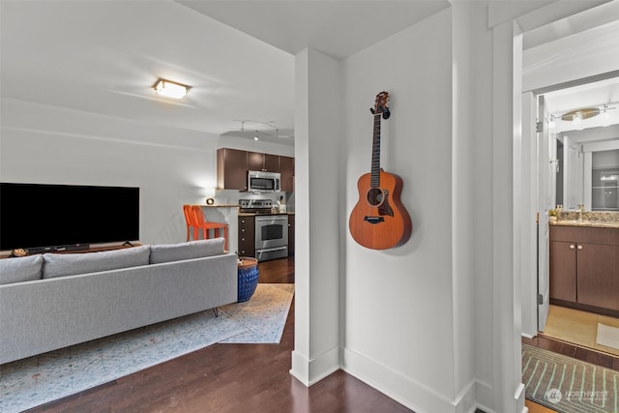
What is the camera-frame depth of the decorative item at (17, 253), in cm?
341.8
